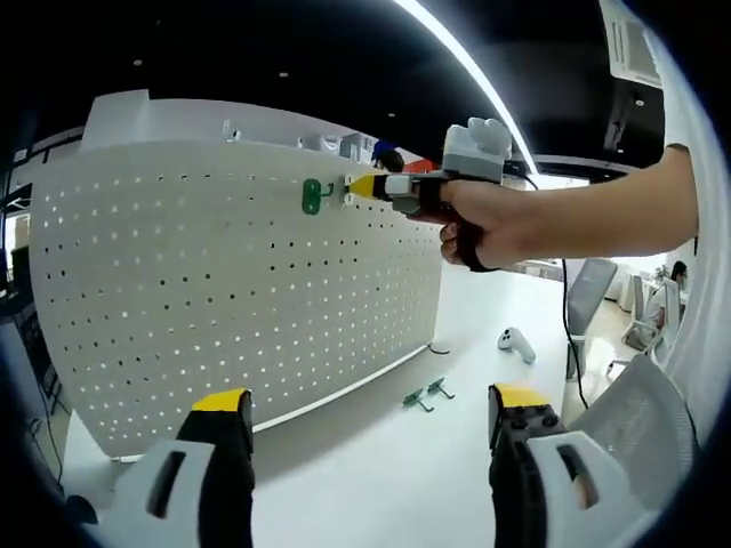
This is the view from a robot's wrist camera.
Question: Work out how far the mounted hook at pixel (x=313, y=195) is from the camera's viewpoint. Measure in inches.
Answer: 11.1 in.

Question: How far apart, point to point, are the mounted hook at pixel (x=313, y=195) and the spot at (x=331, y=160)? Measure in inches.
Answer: 2.3 in.

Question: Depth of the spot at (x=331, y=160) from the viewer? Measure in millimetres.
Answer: 288 mm.

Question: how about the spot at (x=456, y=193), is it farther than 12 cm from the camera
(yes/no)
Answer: Yes.

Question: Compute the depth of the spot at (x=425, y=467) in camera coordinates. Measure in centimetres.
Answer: 23.3 cm.

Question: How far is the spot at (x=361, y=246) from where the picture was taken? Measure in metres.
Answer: 0.356 m.

